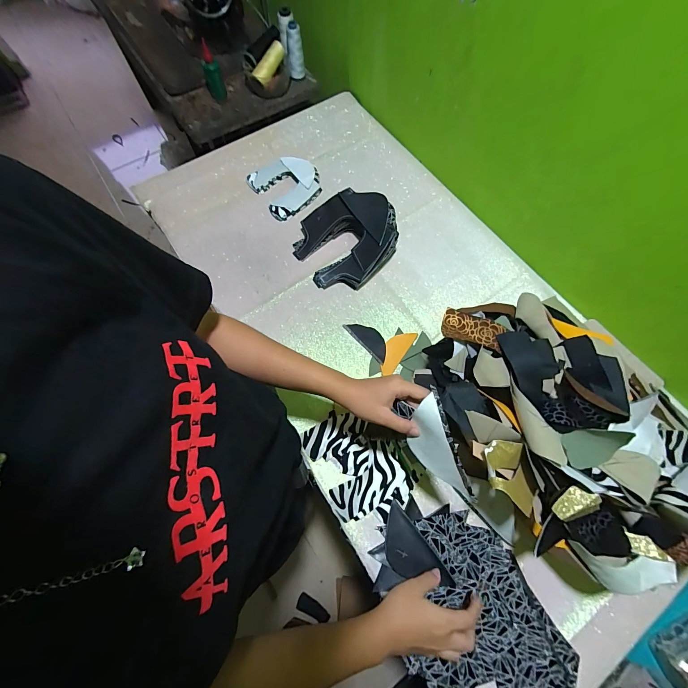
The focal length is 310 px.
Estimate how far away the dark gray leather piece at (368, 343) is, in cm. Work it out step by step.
Edge pixels: (344, 325), (383, 364)
Physical size ≈ 10.8 cm
Size in pixels = √((383 − 344)² + (364 − 325)²) = 55 px
Distance from the camera = focal length × physical size / size in pixels = 310 × 10.8 / 55 = 60.9 cm
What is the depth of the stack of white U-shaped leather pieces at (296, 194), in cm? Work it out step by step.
Edge pixels: (269, 208), (318, 172)
Physical size ≈ 14.3 cm
Size in pixels = √((318 − 269)² + (208 − 172)²) = 61 px
Distance from the camera = focal length × physical size / size in pixels = 310 × 14.3 / 61 = 72.7 cm
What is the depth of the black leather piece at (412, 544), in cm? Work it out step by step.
Edge pixels: (391, 504), (453, 587)
Physical size ≈ 15.7 cm
Size in pixels = √((453 − 391)² + (587 − 504)²) = 104 px
Distance from the camera = focal length × physical size / size in pixels = 310 × 15.7 / 104 = 46.8 cm
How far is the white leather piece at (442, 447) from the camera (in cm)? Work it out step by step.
Edge pixels: (430, 391), (470, 502)
Physical size ≈ 15.2 cm
Size in pixels = √((470 − 430)² + (502 − 391)²) = 118 px
Distance from the camera = focal length × physical size / size in pixels = 310 × 15.2 / 118 = 39.9 cm
